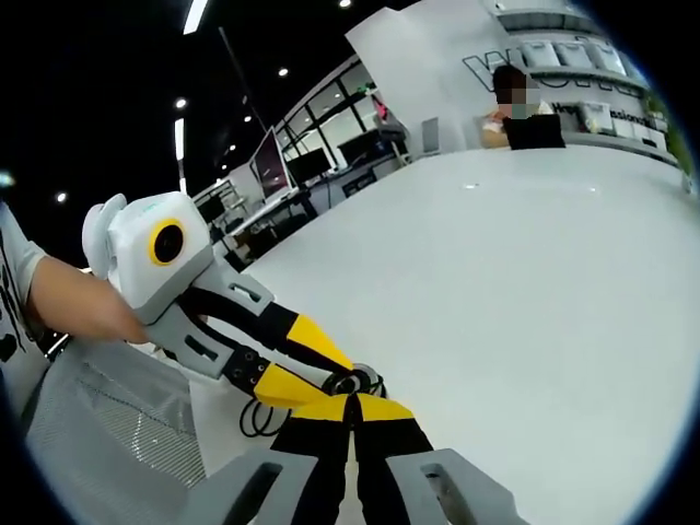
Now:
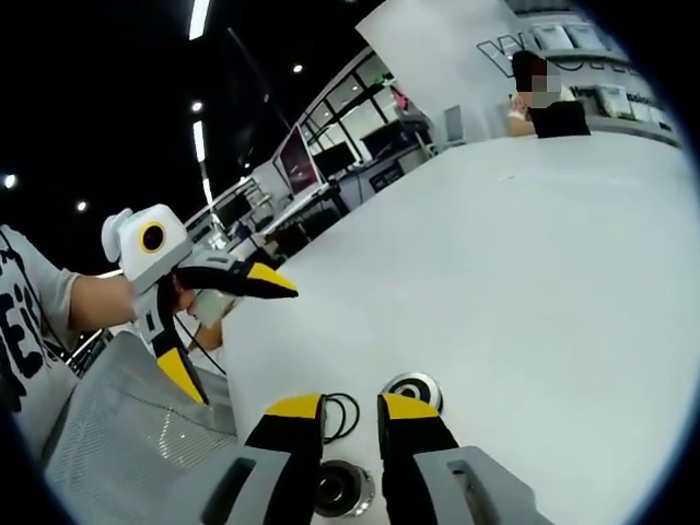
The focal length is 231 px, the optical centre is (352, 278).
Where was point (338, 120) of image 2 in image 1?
[317, 127]
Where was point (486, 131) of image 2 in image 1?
[461, 143]
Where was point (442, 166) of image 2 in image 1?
[416, 174]
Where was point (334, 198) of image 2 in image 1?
[303, 202]
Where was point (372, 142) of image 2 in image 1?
[348, 150]
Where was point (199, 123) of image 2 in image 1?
[181, 120]
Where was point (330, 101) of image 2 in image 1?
[312, 107]
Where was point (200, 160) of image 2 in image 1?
[179, 158]
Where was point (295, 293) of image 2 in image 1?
moved
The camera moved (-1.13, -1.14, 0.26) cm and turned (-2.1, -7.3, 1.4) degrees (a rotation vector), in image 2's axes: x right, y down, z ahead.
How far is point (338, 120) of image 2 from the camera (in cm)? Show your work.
Match in image 1: (317, 127)
Lens distortion: too large to triangulate
Estimated depth ≈ 336.5 cm
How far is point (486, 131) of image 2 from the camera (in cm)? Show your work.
Match in image 1: (461, 143)
Lens distortion: too large to triangulate
Estimated depth ≈ 157.4 cm
